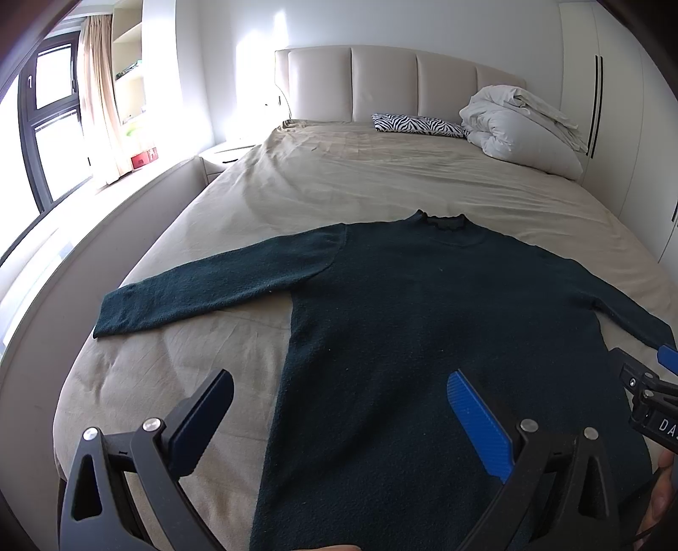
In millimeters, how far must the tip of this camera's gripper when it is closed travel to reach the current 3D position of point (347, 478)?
126

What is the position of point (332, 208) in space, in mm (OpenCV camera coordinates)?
(-14, -171, 508)

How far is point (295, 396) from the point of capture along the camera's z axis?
0.743ft

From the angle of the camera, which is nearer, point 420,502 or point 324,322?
point 420,502

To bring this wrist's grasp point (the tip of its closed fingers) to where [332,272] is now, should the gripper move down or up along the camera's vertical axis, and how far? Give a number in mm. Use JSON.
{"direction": "up", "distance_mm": 63}

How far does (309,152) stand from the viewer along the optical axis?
0.855m

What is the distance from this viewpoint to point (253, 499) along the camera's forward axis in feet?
0.515

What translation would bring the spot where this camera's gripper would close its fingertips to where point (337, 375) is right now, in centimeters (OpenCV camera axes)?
(-0.2, 4.6, 11.4)

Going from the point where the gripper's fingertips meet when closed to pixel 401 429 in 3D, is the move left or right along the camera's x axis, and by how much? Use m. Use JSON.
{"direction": "right", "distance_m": 0.056}

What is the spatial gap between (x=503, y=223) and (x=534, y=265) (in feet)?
0.497

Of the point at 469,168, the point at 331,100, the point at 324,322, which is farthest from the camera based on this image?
the point at 331,100

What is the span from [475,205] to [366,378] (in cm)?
50.9

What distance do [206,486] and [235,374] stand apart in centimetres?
12.3

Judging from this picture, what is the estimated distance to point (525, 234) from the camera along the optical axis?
0.446 metres

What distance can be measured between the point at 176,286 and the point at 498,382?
439 millimetres

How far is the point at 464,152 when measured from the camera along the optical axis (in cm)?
98.6

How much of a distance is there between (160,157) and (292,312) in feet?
6.797

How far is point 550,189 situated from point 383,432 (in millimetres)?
1091

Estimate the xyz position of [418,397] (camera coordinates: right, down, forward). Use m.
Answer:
(0.076, 0.100, 0.226)

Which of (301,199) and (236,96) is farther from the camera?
(236,96)

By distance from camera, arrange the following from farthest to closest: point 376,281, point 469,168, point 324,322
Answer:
point 469,168, point 376,281, point 324,322

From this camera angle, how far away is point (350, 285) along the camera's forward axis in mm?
331

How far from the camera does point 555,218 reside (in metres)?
0.518

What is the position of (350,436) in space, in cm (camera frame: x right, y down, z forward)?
(1.0, 12.5, 20.1)

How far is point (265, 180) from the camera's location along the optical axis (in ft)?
2.141

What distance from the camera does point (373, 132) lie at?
1288 millimetres

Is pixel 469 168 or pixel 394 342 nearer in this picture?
pixel 394 342
